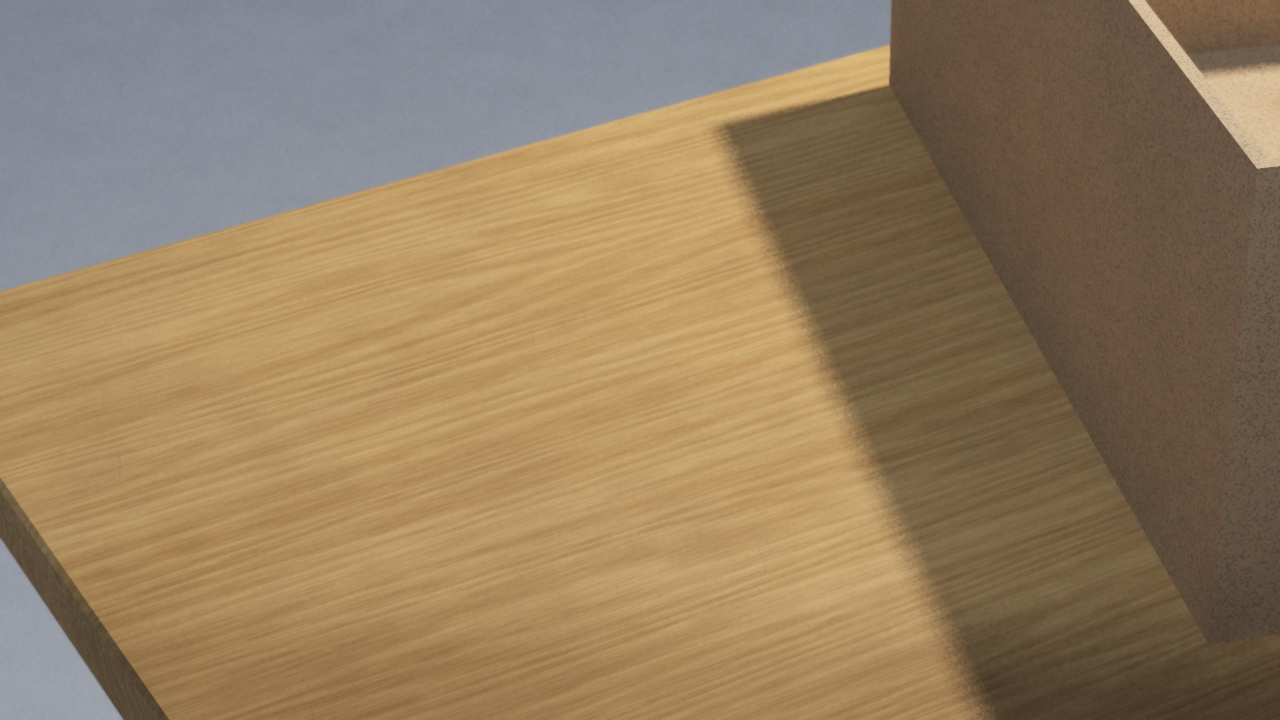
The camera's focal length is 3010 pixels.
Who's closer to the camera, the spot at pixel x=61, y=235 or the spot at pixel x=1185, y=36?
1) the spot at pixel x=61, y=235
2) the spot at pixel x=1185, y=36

2

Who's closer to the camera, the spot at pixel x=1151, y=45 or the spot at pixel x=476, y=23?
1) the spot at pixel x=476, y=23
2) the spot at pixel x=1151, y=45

2

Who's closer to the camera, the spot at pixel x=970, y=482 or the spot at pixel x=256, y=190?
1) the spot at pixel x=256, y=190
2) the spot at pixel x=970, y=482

2

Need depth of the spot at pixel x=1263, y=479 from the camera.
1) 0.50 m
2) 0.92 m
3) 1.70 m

2

